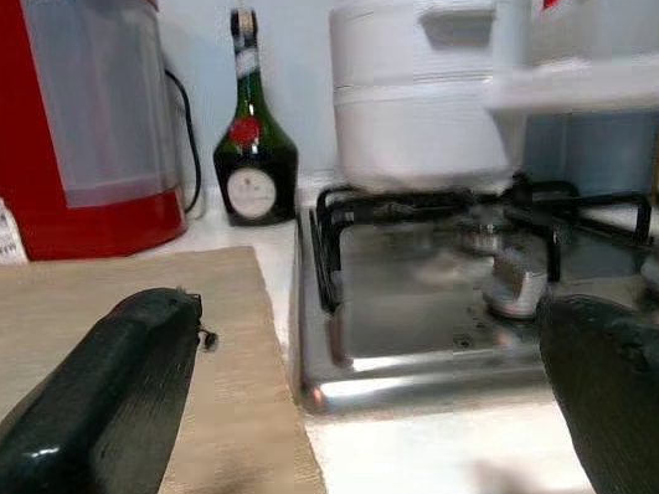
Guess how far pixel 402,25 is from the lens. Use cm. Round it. about 40 centimetres
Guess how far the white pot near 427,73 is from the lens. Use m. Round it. about 0.41 metres
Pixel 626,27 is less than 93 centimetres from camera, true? yes
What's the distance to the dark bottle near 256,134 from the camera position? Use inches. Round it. about 21 inches
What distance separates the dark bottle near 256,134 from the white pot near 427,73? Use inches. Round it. about 8 inches
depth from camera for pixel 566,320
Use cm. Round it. about 9 centimetres
